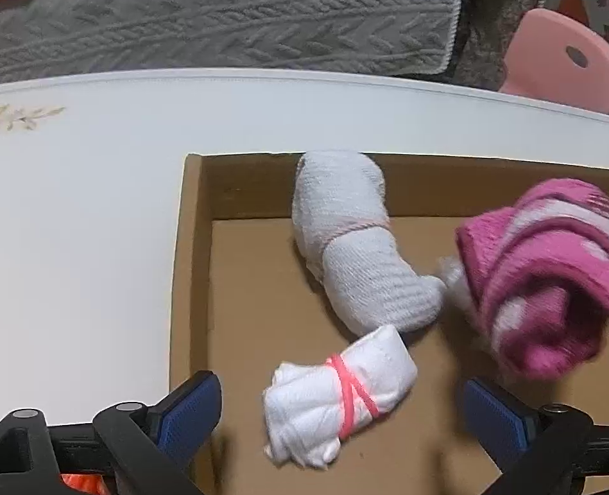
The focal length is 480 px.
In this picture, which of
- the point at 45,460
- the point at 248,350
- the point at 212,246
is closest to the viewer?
the point at 45,460

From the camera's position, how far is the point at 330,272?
0.718 ft

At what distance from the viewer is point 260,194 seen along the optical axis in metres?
0.27

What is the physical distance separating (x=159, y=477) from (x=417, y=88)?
1.333 ft

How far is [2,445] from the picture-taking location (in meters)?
0.08

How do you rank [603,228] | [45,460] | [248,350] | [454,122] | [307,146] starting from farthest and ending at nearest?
[454,122]
[307,146]
[248,350]
[603,228]
[45,460]

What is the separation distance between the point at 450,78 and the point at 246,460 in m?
1.10

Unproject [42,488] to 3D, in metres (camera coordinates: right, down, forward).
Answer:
(-0.044, 0.038, 0.063)

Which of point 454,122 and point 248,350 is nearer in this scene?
point 248,350

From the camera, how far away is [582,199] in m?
0.18

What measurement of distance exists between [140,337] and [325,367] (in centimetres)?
9.9

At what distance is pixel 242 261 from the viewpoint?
26.0cm

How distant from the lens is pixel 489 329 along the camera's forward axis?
0.531ft

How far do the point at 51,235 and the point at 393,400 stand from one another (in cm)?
22.0

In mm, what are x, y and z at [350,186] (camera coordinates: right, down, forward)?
(21, -29, 227)

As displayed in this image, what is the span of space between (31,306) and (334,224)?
0.17m

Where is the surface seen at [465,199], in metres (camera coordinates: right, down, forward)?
(0.100, -0.030, 0.289)

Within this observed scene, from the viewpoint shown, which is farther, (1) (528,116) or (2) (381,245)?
(1) (528,116)

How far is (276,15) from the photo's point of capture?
922mm

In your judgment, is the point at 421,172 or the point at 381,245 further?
the point at 421,172

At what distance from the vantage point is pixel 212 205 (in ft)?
0.88

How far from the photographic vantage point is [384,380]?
19.0 cm

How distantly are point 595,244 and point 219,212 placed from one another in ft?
0.65
